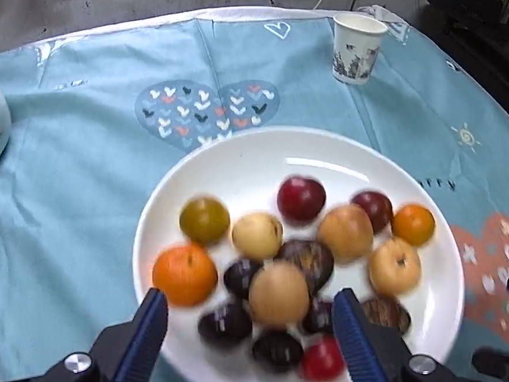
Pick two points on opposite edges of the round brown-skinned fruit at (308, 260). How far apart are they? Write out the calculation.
Physical size ≈ 4.1 cm
Endpoints: (289, 240), (328, 281)
Size in the image = √((328 - 289)² + (281 - 240)²) = 57 px
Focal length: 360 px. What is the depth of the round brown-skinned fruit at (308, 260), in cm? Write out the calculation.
Depth = focal length · physical size / size in the image = 360 · 4.1 / 57 = 25.9 cm
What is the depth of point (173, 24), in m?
0.491
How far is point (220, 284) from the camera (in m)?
0.254
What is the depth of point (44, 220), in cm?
27.8
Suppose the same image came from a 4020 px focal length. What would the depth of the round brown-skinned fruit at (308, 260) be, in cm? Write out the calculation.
Depth = focal length · physical size / size in the image = 4020 · 4.1 / 57 = 289.2 cm
